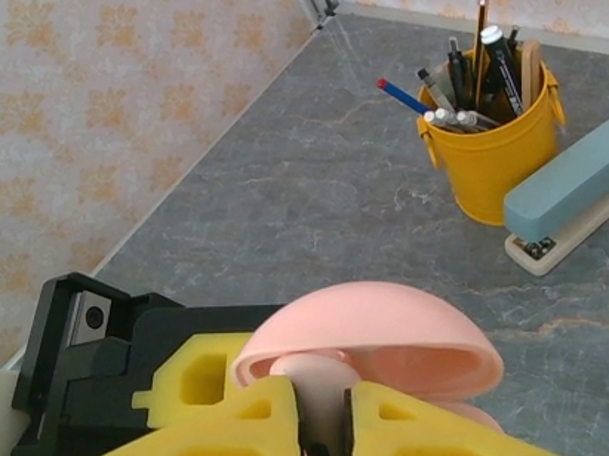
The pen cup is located 35.4 cm from the end effector's fingertips.
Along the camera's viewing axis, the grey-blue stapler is 40.7 cm out.
